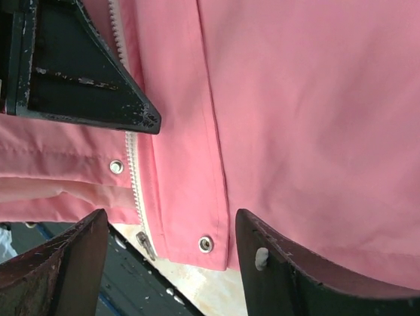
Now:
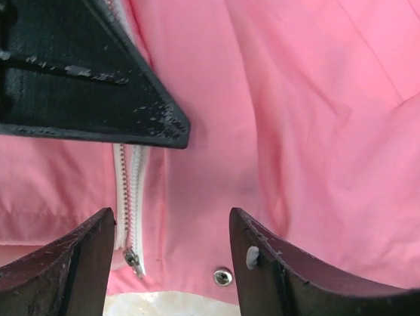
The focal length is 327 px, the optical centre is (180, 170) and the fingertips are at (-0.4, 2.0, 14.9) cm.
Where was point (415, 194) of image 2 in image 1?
out of view
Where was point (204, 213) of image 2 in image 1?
[187, 182]
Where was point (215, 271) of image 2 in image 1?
[200, 239]
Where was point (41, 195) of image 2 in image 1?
[69, 137]
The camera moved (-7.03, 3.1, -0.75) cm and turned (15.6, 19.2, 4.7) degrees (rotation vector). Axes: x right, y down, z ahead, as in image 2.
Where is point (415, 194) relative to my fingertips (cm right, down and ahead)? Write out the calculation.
Match in image 1: out of view, so can't triangulate
Estimated depth: about 17.7 cm
Right of the camera: about 12.9 cm
Down from the camera: about 1.3 cm
From the fingertips = (right, down, depth) - fingertips = (12.9, 1.3, 17.7) - (-0.4, 2.0, 14.9) = (13.3, -0.7, 2.8) cm
Between the fingers? no
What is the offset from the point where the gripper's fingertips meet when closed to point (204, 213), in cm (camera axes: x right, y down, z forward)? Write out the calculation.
Match in image 1: (187, 182)
Lens distortion: small
Corrected for the turn = (187, 182) rotated by (-15.6, -19.2, -4.7) degrees = (76, 282)
Parallax in x = 76 - 204 = -128 px
Pixels from centre = 76 - 180 = -104 px
Depth = (focal length * move right - pixels from centre * move ahead) / parallax = (327 * (-7.03) - (-104) * (-0.75)) / (-128) = (-2298.81 - 78) / (-128) = -2376.81 / (-128) = 18.6 cm
Right of the camera = (x - centre x) * depth / focal length = (204 - 180) * 18.6 / 327 = 1.4 cm
Down from the camera = (y - centre y) * depth / focal length = (213 - 170) * 18.6 / 327 = 2.4 cm
From the fingertips = (right, down, depth) - fingertips = (1.4, 2.4, 18.6) - (-0.4, 2.0, 14.9) = (1.8, 0.4, 3.7) cm
Between the fingers? no
